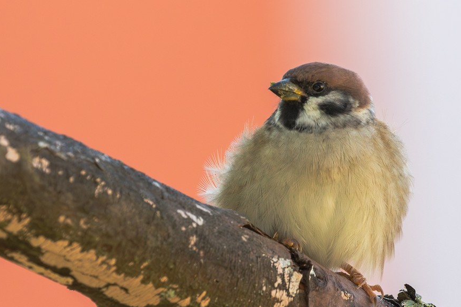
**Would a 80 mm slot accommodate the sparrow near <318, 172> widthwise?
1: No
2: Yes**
2

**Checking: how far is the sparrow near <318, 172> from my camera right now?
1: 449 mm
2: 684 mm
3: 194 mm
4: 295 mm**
4

